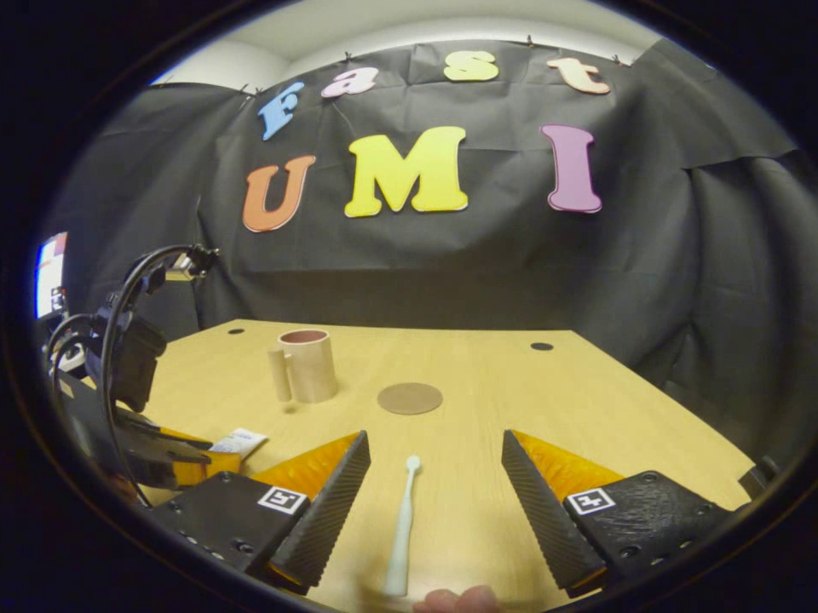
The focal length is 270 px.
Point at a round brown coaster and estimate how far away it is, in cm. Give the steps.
Pixel: (406, 398)
Edge pixels: (377, 398), (442, 398)
Apparent span = 442 − 377 = 65 px
Physical span ≈ 8.9 cm
Distance from the camera = focal length × physical span / apparent span = 270 × 8.9 / 65 = 37.0 cm
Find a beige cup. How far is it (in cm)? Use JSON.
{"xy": [303, 373], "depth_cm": 31.9}
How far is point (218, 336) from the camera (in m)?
0.608
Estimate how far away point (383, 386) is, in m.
0.387
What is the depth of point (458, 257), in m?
0.668
